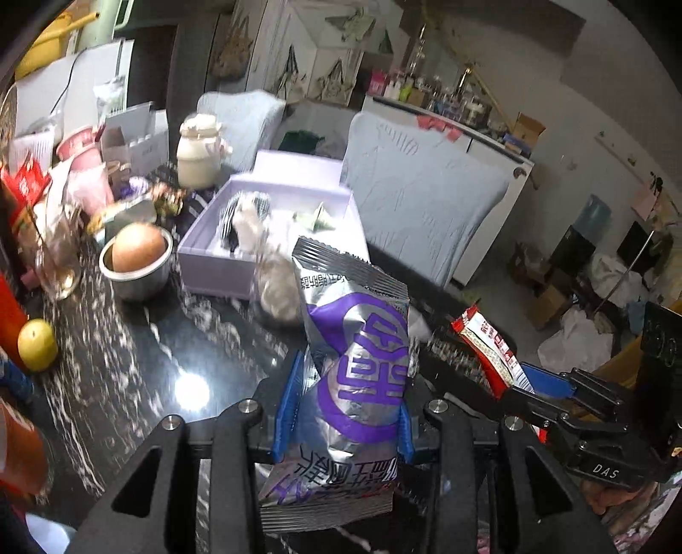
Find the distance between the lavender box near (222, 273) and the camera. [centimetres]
26.8 cm.
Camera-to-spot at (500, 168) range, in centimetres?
118.8 cm.
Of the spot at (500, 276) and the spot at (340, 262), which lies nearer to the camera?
The spot at (340, 262).
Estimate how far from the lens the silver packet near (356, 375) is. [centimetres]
7.9 cm.
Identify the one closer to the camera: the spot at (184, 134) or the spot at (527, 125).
The spot at (184, 134).
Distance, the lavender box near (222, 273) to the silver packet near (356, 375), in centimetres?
23.7 cm.
